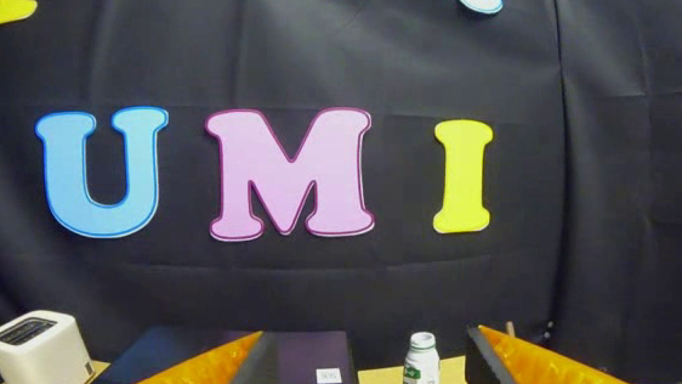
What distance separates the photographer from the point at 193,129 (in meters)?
0.843

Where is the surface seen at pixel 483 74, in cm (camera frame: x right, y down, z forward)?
(39.2, -37.0, 100.6)

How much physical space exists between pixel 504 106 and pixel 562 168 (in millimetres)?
297

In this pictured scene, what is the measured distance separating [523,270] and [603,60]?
0.762 meters

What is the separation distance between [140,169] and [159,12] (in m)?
0.439

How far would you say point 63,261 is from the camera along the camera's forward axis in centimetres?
76.7

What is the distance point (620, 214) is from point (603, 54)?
55.0 cm

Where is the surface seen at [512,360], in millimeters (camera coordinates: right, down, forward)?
(54, 64, 110)

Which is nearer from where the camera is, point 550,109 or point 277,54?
point 277,54

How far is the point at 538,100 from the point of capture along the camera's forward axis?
1.048 metres

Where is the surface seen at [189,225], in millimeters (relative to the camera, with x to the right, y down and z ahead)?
(-338, 88, 844)

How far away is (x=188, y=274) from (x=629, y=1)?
1475 mm

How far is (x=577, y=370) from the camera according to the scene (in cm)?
9.3

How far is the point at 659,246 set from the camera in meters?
0.796

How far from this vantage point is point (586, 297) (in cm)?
98.0

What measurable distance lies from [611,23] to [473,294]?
1013 millimetres

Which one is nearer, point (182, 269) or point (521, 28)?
point (182, 269)

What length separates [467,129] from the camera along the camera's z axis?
0.992 metres

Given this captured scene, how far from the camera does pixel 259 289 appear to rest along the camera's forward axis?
0.880m

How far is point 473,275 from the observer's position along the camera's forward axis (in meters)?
1.002
